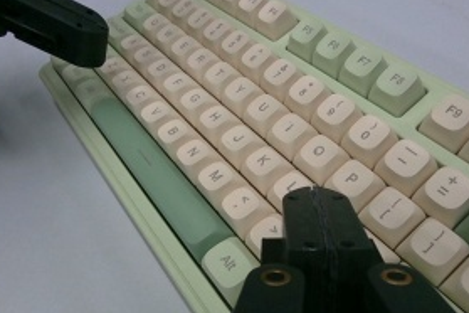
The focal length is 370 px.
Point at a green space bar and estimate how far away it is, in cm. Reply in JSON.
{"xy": [197, 224], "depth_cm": 14.6}
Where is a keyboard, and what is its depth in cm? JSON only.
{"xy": [242, 105], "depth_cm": 17.6}
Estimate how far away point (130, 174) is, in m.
0.173
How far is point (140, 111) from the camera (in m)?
0.189
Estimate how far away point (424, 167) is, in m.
0.134
